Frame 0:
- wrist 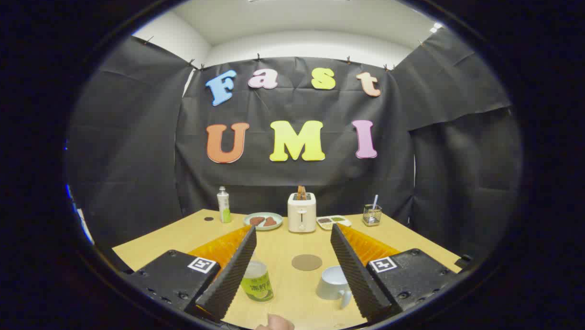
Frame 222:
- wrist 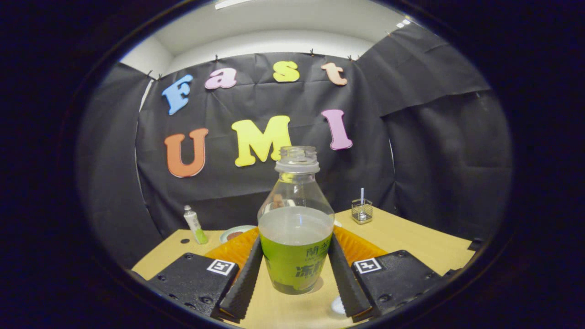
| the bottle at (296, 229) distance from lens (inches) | 3.8 |
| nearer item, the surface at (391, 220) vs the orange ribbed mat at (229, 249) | orange ribbed mat at (229, 249) |
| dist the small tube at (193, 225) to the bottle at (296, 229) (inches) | 22.3 |
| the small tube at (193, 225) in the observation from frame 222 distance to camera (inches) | 16.9 |
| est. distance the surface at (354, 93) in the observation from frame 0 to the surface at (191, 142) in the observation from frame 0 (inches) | 46.5 |
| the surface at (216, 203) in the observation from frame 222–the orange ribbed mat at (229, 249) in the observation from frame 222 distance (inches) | 26.3 |
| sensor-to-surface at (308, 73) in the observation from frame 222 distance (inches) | 31.9 |
